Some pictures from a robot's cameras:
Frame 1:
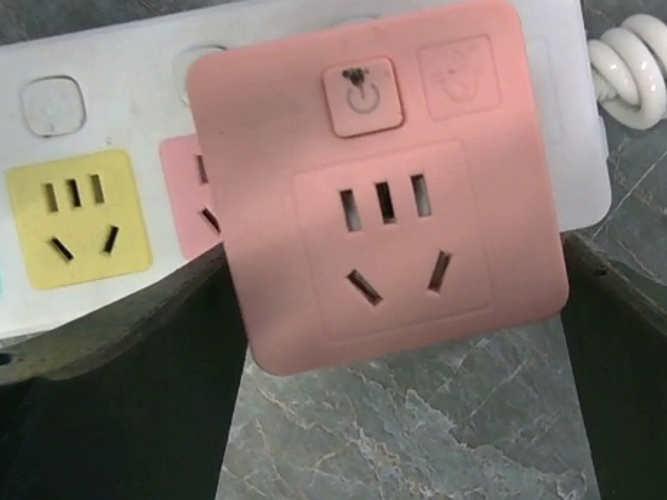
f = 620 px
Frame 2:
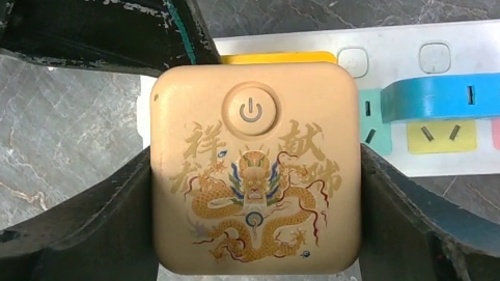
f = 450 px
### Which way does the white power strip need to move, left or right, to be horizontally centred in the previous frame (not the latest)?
right

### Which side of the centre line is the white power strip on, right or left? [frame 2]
right

